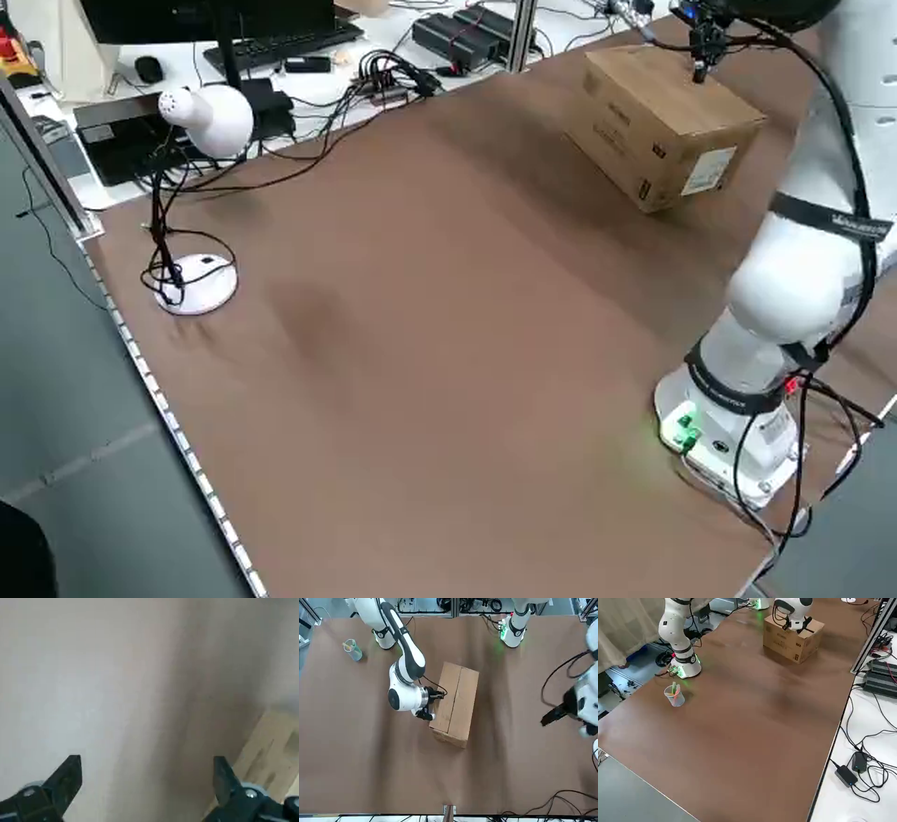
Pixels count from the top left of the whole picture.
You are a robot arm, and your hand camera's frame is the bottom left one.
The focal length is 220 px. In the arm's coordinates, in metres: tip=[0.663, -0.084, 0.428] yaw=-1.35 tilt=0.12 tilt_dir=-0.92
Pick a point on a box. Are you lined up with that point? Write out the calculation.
Box: pixel (286, 755)
Going straight down, the gripper lands at: (142, 693)
Gap right in the image ≈ 0.302 m
Gap up in the image ≈ -0.120 m
Image right, in the arm's axes = (cos(yaw), sin(yaw)) = (cos(-1.35), sin(-1.35)) = (0.219, -0.976)
Image up, in the arm's axes = (-sin(yaw), cos(yaw)) = (0.976, 0.219)
Move = gap right × image right + gap up × image up = 0.302 × (0.219, -0.976) + (-0.120) × (0.976, 0.219) = (-0.051, -0.321) m
Goal = tip + move = (0.663, -0.084) + (-0.051, -0.321) = (0.612, -0.405) m
Length of the move = √((-0.051)² + (-0.321)²) = 0.325 m
Lined up (within 0.02 m)? 0.325 ≥ 0.02, so no
